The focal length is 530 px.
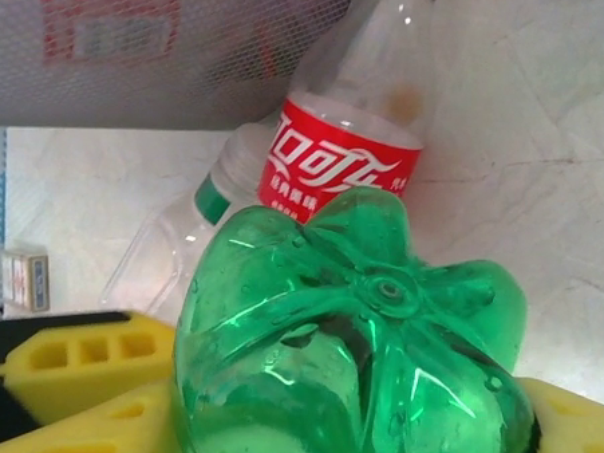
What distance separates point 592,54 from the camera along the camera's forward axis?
0.186 m

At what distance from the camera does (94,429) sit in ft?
0.250

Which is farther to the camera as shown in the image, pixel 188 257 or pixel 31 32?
pixel 188 257

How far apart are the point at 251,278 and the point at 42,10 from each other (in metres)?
0.142

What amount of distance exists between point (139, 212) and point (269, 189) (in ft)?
0.754

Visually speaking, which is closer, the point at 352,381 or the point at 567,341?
the point at 352,381

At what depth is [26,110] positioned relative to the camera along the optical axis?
0.681 ft

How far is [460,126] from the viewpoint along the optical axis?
0.740ft

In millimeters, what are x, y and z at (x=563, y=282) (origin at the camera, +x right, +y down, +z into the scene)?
(102, 22, 199)

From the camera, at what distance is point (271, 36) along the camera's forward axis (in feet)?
0.790

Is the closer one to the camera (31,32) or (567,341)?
(31,32)

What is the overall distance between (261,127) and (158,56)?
68 millimetres

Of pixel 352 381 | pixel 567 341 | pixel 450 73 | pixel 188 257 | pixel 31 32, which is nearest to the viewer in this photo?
pixel 352 381

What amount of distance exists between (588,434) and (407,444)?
24 mm

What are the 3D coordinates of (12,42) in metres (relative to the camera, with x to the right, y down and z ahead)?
(-0.095, -0.061, 0.177)

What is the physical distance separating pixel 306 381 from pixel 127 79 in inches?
6.95

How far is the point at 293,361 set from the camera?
7.7 centimetres

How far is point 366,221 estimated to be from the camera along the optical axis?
10.5 cm

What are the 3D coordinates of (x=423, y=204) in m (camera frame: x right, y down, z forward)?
(0.057, -0.010, 0.241)

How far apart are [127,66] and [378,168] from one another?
10.6 cm

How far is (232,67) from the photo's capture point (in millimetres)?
243

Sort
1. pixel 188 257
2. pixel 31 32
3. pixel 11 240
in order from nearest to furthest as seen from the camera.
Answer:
pixel 31 32, pixel 188 257, pixel 11 240

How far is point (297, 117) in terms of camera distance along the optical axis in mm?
208
